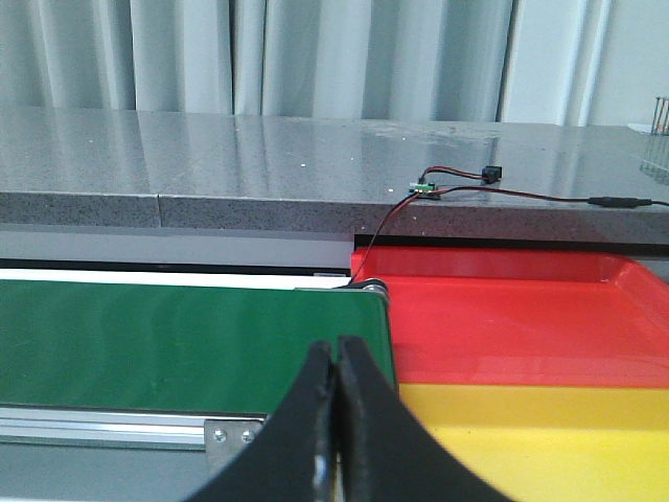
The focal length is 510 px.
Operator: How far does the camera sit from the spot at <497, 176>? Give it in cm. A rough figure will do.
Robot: 66 cm
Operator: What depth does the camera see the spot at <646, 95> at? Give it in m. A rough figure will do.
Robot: 1.16 m
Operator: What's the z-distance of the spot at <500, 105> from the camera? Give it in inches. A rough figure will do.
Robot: 48 in
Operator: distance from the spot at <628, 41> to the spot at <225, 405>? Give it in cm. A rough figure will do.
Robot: 120 cm
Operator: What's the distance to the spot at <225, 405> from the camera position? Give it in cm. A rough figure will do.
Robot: 30 cm
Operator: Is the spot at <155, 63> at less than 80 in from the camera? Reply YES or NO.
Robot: YES
